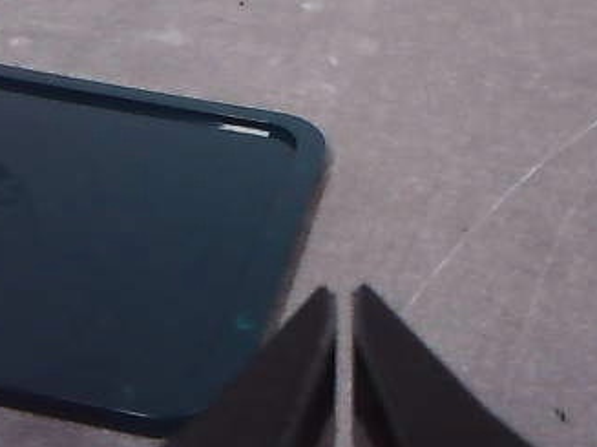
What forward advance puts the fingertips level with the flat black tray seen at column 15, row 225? Looks like 0.160 meters.
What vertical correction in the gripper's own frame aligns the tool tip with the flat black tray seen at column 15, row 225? It's 0.074 meters down.
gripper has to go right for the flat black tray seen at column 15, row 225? No
